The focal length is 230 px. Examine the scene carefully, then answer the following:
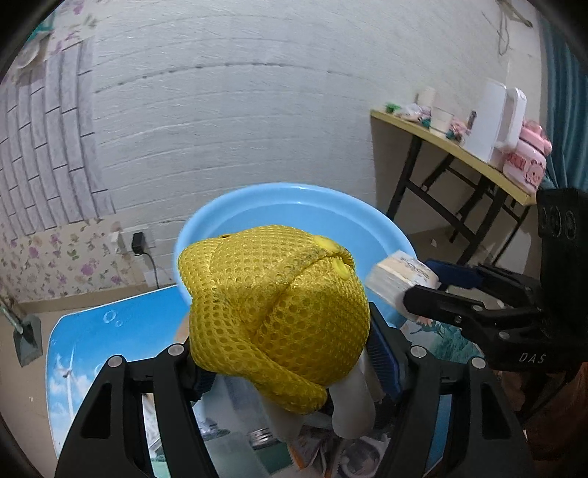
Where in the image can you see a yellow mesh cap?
(271, 309)

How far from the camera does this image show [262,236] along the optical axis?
88 mm

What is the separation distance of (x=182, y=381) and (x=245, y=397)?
15.0 cm

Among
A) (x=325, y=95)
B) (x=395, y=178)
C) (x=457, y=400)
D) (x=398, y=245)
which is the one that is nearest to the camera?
(x=457, y=400)

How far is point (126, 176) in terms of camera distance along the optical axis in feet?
1.648

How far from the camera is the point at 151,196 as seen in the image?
57.9 centimetres

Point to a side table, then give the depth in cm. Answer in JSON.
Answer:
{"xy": [456, 154], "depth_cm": 41.6}

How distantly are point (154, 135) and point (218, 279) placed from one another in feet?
2.022

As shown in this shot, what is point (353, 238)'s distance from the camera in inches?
12.03

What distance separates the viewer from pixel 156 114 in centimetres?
43.6

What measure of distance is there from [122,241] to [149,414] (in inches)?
27.21

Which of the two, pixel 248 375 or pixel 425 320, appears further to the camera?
pixel 425 320

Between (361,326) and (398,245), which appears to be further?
(398,245)

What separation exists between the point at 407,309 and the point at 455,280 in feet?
0.242

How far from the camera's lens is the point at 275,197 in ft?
1.033

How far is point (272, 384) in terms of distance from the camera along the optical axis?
0.061 meters

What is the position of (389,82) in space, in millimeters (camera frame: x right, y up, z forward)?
(327, 568, 585)

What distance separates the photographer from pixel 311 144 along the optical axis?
2.206 feet

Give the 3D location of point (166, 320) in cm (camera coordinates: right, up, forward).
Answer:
(-15.6, -9.1, 23.1)
